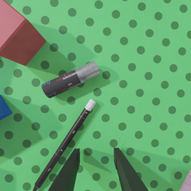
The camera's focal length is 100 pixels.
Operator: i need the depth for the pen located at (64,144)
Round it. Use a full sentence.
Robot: Along the camera's viewing axis, the pen located at (64,144) is 12 cm out.
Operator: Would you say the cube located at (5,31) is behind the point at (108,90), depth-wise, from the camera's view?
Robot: no
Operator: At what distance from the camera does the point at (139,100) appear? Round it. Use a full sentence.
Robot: The picture puts the point at (139,100) at a depth of 13 cm.
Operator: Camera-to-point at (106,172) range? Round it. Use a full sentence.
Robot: The camera sees the point at (106,172) at a depth of 14 cm.
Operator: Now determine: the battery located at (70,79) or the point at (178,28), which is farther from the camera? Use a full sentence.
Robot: Seen from the camera, of the battery located at (70,79) and the point at (178,28) the further one is the point at (178,28).
